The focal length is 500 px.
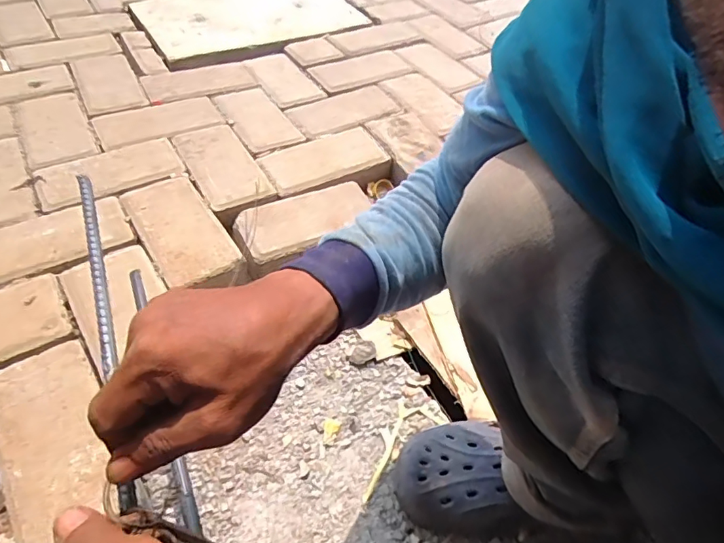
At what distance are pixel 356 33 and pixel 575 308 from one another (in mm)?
1081

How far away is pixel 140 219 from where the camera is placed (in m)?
0.694

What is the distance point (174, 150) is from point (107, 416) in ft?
2.115

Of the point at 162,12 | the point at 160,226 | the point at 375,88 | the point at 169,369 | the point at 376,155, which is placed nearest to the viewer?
the point at 169,369

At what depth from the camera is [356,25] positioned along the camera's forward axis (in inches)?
46.53

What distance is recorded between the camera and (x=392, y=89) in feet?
3.281

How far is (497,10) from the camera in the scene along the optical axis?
1.241 meters

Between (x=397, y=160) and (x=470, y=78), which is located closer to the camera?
(x=397, y=160)

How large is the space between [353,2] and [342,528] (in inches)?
47.01

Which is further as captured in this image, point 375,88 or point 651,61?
point 375,88

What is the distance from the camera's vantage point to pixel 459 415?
0.631 m

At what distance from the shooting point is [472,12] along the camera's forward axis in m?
1.248

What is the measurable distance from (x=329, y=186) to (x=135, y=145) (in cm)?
32.9

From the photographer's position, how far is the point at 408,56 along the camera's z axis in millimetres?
1108

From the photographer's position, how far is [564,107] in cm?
21.8

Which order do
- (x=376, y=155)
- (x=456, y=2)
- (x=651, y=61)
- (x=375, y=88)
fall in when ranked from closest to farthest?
(x=651, y=61) → (x=376, y=155) → (x=375, y=88) → (x=456, y=2)

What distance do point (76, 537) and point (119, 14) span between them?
124.4cm

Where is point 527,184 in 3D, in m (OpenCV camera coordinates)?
(0.082, -0.043, 0.249)

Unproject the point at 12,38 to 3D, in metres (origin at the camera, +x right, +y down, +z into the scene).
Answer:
(-0.730, -0.485, 0.998)

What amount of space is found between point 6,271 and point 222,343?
0.531m

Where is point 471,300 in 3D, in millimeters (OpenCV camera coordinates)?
(62, 16, 285)

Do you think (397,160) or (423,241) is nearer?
(423,241)

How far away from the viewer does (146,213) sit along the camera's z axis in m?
0.700
